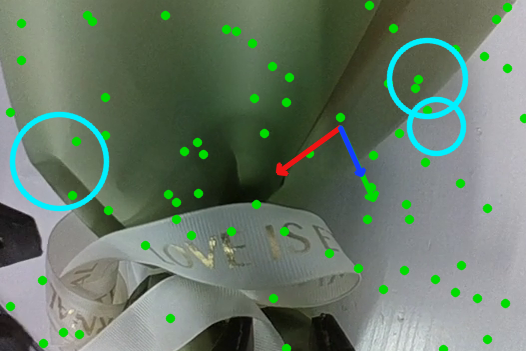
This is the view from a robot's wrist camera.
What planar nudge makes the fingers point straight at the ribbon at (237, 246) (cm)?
Left by 1.2 centimeters, up by 3.4 centimeters.

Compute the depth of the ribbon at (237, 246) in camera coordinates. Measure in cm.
7.9 centimeters.

